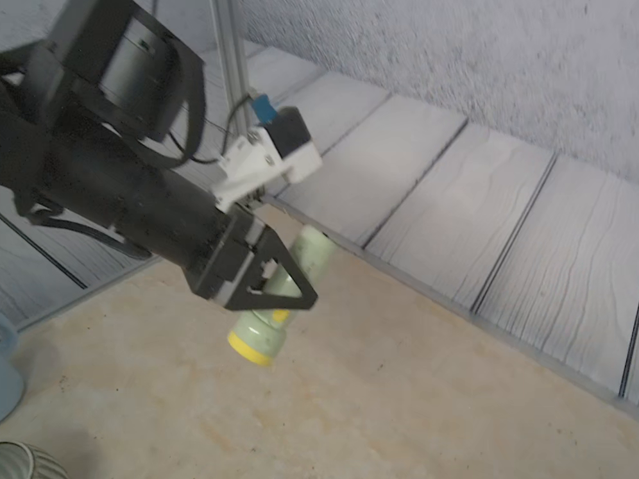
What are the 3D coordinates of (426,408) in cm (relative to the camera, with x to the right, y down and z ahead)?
(13.6, 19.9, 50.4)

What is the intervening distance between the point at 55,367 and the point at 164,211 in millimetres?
393

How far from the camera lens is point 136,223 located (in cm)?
30.8

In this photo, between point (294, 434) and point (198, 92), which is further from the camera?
point (294, 434)

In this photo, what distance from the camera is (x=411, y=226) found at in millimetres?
674

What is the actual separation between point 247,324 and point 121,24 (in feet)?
0.65

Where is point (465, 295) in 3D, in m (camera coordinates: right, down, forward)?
(0.227, 0.082, 0.633)

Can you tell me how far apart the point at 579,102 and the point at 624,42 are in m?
0.06

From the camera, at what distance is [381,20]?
2.000 feet

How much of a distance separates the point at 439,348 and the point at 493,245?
0.16 metres

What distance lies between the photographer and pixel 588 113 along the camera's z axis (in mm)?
465

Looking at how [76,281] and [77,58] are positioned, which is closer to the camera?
[77,58]

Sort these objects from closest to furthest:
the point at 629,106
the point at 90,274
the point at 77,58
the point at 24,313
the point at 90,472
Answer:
1. the point at 77,58
2. the point at 629,106
3. the point at 90,472
4. the point at 24,313
5. the point at 90,274

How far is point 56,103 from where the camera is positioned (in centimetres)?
27.2

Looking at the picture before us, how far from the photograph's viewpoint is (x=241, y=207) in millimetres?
337

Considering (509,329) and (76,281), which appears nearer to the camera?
(509,329)

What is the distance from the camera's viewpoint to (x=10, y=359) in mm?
591

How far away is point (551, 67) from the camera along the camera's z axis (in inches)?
18.86

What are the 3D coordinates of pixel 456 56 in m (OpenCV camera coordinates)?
(0.174, -0.206, 0.553)

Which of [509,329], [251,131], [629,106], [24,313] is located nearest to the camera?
[251,131]

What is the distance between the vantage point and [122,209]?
301 millimetres

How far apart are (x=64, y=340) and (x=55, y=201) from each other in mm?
397

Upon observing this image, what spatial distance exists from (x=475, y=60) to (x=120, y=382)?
0.57m
